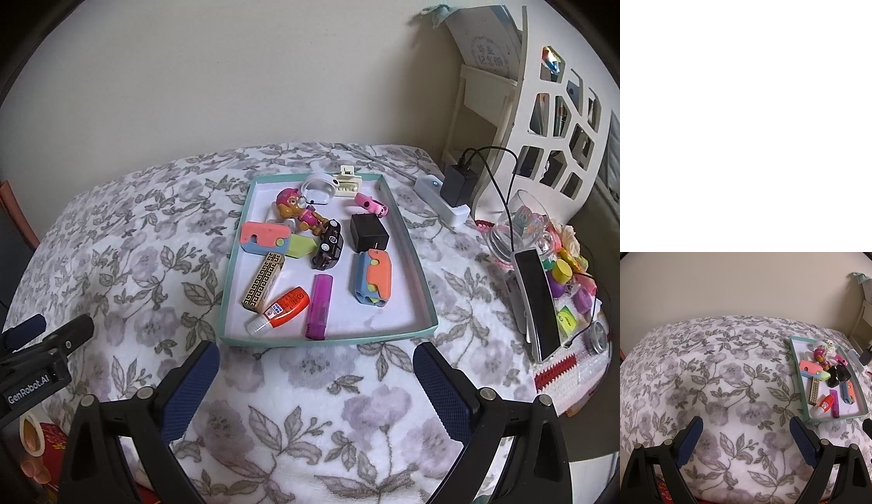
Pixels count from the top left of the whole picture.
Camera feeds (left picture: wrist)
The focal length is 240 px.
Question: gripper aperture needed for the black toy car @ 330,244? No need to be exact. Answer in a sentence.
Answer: Measured across, the black toy car @ 330,244 comes to 3 cm.

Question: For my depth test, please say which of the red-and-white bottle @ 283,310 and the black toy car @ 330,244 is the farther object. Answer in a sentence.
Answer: Comparing how far the red-and-white bottle @ 283,310 and the black toy car @ 330,244 are from the camera, the farther is the black toy car.

